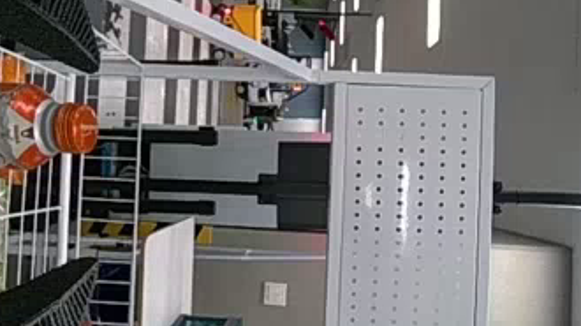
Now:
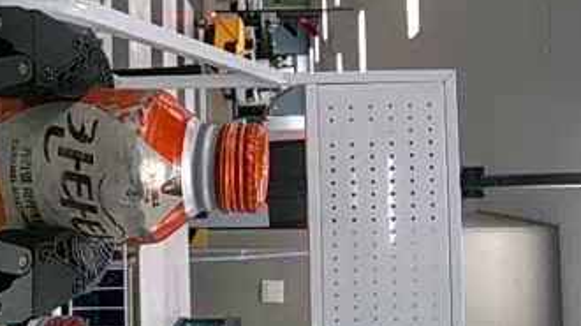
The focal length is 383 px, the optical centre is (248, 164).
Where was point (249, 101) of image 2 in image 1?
[261, 101]
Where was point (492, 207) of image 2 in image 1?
[505, 224]
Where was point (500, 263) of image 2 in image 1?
[509, 281]
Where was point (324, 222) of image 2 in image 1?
[346, 229]
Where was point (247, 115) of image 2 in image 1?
[258, 115]
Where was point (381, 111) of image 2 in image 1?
[413, 116]
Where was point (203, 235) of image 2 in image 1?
[208, 232]
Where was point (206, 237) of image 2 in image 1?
[211, 234]
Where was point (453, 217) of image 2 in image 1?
[482, 230]
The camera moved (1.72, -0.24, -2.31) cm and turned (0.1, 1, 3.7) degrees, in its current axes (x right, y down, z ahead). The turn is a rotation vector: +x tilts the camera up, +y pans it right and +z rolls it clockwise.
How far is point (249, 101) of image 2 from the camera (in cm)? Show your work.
Same point in image 1: (261, 101)
Lens distortion: small
Corrected for the turn = (261, 101) rotated by (-0.1, -1, -3.7) degrees = (250, 101)
Shift in x = 250 - 249 = 1 px, too small to triangulate
Depth ≈ 764.5 cm
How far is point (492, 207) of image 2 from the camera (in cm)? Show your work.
Same point in image 1: (505, 224)
Lens distortion: small
Corrected for the turn = (505, 224) rotated by (-0.1, -1, -3.7) degrees = (499, 208)
Shift in x = 499 - 492 = 7 px, too small to triangulate
Depth ≈ 246.1 cm
